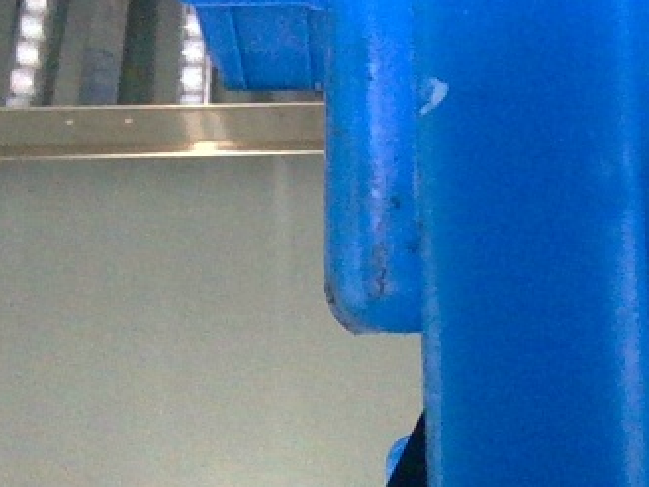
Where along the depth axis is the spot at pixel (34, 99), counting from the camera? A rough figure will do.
It's roughly 97 centimeters from the lens.
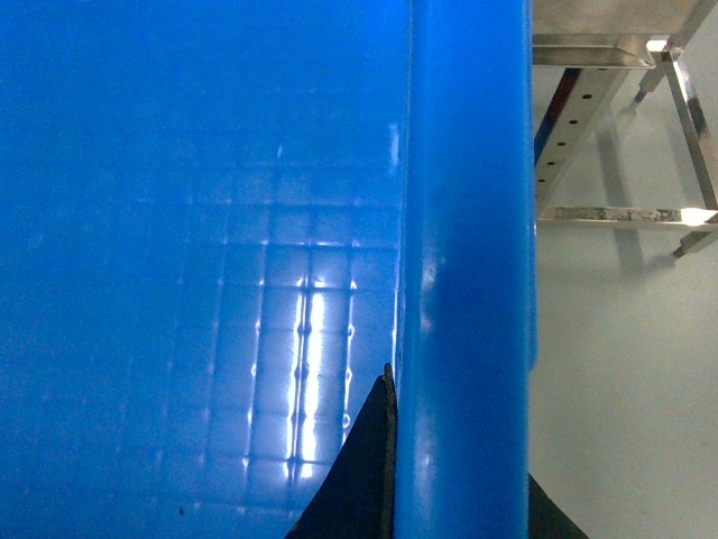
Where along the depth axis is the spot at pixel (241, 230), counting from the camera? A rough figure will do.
It's roughly 22 centimeters from the lens.
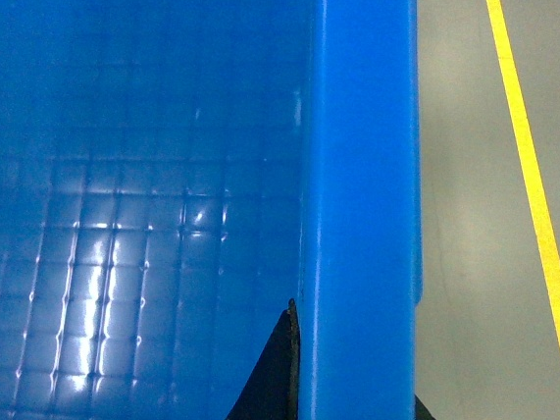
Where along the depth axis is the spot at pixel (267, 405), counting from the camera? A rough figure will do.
It's roughly 6 centimeters from the lens.
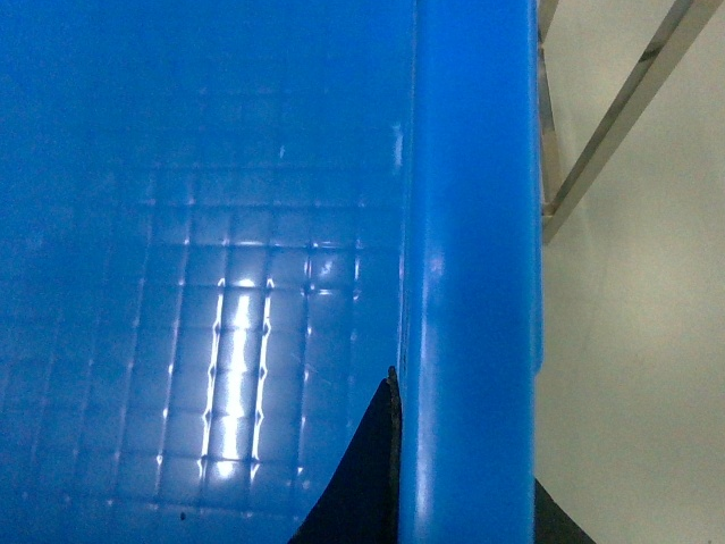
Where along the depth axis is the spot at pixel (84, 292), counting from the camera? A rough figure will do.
It's roughly 23 centimeters from the lens.
